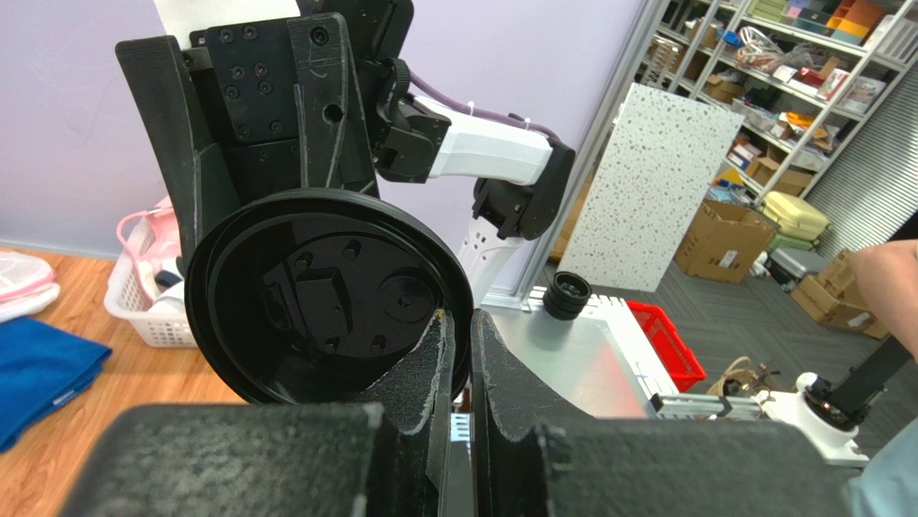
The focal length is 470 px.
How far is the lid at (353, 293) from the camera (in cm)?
14.2
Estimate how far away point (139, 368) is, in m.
0.658
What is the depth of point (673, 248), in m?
2.786
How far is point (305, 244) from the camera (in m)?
0.149
